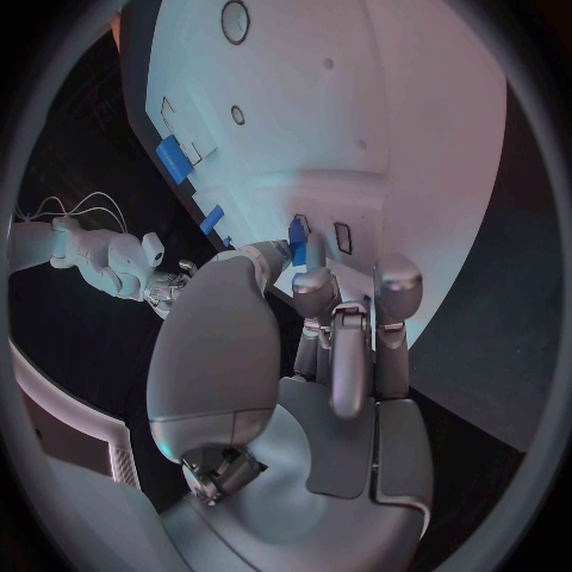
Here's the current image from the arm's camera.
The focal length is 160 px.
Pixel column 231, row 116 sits 0.088 m from the camera.
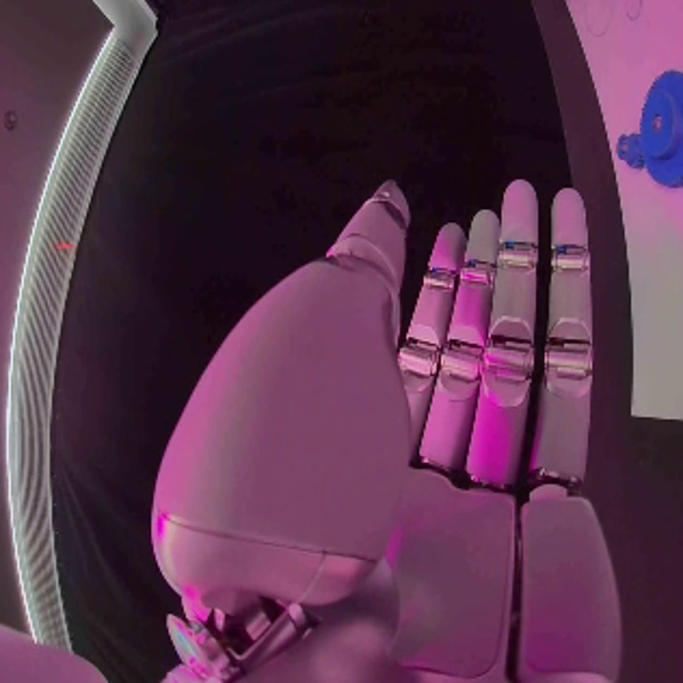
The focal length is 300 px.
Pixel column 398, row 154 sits 0.605 m from the camera.
